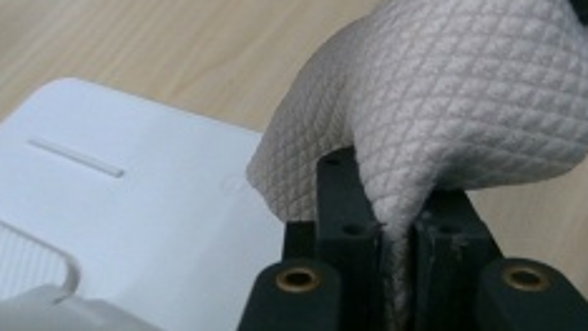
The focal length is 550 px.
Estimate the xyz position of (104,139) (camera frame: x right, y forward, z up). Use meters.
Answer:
(-0.081, 0.241, 0.012)

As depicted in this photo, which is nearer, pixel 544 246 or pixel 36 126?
pixel 544 246

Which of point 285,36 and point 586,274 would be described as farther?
point 285,36

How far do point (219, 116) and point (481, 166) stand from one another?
0.180 meters

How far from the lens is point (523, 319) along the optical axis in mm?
61

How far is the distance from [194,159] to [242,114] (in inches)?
1.48

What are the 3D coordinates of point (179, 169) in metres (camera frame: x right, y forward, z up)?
(-0.045, 0.222, -0.001)

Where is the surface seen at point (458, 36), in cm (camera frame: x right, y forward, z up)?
(2.4, 7.8, 1.9)

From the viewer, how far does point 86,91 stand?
0.263 metres

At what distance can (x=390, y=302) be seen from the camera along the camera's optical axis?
0.086 m

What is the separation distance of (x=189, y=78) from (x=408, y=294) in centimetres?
20.9

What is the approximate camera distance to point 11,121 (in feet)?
0.852

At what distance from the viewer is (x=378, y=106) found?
0.289ft

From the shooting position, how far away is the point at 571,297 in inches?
2.55

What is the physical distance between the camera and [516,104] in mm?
79

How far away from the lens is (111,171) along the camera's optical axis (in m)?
0.228

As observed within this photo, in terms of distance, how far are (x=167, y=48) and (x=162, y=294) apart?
0.482 feet

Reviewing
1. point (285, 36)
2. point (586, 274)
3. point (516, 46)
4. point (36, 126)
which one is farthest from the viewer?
point (285, 36)

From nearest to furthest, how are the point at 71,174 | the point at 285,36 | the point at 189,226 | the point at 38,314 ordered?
the point at 38,314 → the point at 189,226 → the point at 71,174 → the point at 285,36

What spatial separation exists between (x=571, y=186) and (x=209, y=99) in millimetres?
162

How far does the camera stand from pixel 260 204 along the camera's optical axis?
203 millimetres

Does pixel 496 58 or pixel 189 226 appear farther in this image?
pixel 189 226

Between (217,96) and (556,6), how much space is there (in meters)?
0.200
